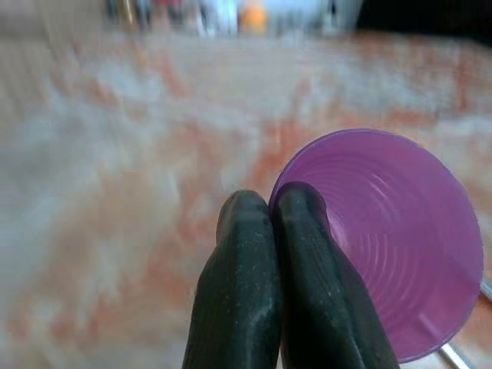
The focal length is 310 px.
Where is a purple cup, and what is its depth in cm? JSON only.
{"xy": [403, 224], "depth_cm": 12.8}
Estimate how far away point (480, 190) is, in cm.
31.2
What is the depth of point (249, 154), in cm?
31.4
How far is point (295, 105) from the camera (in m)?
0.403
